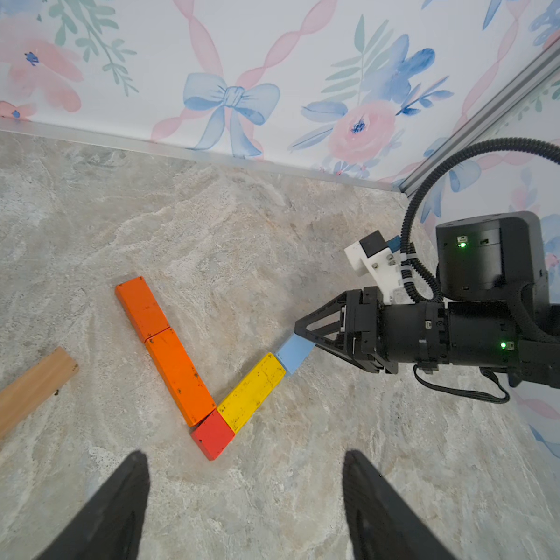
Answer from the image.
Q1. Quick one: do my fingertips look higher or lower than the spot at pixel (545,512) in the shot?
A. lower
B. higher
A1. B. higher

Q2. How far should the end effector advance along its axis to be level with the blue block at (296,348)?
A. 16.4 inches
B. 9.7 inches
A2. B. 9.7 inches

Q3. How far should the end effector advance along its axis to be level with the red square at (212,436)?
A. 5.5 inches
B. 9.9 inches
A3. A. 5.5 inches

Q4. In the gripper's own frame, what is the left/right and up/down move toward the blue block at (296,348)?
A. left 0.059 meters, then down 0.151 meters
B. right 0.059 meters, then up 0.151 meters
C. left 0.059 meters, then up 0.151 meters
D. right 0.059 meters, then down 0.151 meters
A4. D. right 0.059 meters, then down 0.151 meters

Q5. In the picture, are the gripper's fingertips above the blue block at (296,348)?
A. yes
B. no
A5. B. no

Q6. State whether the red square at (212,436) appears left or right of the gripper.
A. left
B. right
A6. A. left

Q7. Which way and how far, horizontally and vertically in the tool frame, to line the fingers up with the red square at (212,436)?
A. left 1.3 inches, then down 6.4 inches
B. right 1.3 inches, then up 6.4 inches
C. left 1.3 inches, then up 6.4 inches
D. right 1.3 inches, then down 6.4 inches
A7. A. left 1.3 inches, then down 6.4 inches

